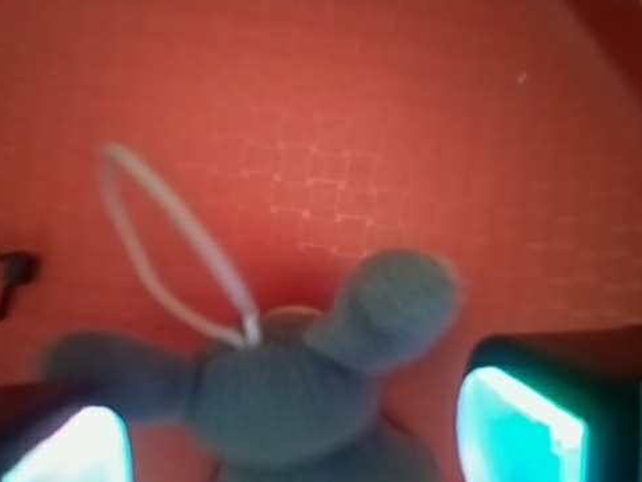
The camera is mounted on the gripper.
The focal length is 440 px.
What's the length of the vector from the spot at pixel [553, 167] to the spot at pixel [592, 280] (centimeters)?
3 centimeters
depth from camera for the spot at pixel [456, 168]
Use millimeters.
119 millimeters
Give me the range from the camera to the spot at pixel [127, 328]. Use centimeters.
11 centimeters
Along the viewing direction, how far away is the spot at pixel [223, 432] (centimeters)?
7 centimeters
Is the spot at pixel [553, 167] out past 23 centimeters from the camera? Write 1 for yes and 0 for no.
0
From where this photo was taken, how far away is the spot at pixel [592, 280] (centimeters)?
12 centimeters
